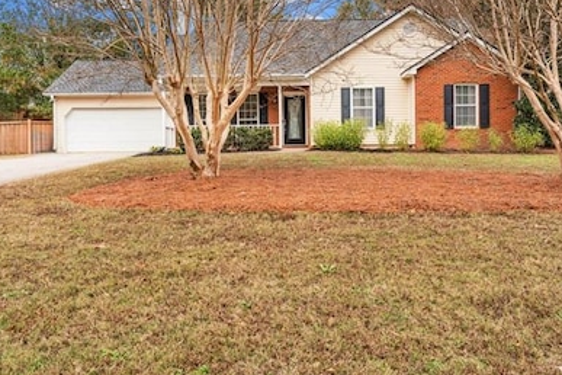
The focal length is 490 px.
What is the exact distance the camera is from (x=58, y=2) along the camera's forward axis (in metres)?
7.65

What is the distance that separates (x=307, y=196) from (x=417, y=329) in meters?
3.82

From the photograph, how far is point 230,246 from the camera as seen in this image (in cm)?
509

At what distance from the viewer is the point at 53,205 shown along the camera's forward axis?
23.4ft

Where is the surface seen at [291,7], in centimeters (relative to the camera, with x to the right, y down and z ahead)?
(18, -310, 833)

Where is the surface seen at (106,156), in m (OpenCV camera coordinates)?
(-6.40, -1.18, 18.30)

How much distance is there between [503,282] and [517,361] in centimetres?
117

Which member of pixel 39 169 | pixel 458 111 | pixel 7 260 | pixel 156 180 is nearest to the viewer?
pixel 7 260

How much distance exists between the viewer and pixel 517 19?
7313 mm

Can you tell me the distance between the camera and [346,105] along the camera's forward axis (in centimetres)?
1799

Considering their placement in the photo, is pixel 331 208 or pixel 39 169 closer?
pixel 331 208

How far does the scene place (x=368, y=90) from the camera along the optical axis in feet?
59.2

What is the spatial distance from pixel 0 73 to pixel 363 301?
27.6m

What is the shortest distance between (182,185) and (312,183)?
2.18 meters

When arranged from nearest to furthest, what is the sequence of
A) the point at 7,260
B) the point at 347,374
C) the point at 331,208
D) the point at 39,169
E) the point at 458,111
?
the point at 347,374
the point at 7,260
the point at 331,208
the point at 39,169
the point at 458,111

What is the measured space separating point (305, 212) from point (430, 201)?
5.68 feet

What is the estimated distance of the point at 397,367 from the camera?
2.95m

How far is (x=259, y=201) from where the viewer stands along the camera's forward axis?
6.86m

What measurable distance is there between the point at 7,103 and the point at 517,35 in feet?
91.2

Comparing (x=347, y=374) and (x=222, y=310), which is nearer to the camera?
(x=347, y=374)

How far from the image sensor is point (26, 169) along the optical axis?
515 inches

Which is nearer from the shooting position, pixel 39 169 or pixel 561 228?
pixel 561 228

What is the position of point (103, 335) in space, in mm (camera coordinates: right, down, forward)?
(-1167, 964, 3378)
